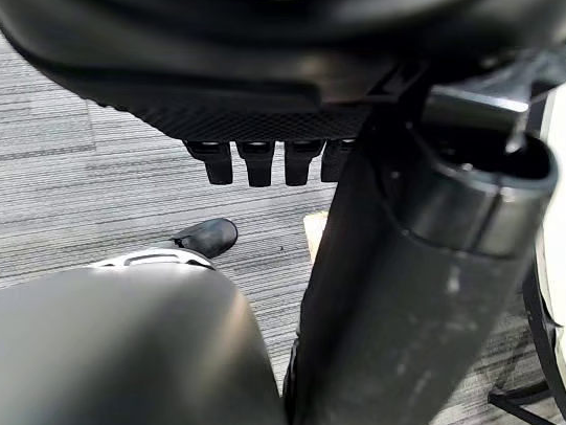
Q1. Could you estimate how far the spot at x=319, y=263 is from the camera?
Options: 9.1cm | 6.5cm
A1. 6.5cm

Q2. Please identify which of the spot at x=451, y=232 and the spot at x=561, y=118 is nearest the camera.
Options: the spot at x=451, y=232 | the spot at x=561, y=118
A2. the spot at x=451, y=232

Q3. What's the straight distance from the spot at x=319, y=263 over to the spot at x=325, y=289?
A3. 0.6cm

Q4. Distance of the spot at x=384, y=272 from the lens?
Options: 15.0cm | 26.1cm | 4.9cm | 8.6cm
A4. 4.9cm

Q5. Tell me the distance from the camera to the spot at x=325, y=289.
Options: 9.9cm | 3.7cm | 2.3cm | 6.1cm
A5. 6.1cm

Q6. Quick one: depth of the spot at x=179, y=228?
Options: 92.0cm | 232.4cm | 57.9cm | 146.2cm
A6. 57.9cm

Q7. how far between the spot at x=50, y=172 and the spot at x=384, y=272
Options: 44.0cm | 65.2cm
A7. 65.2cm

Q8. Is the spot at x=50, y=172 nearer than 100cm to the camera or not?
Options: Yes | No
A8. Yes

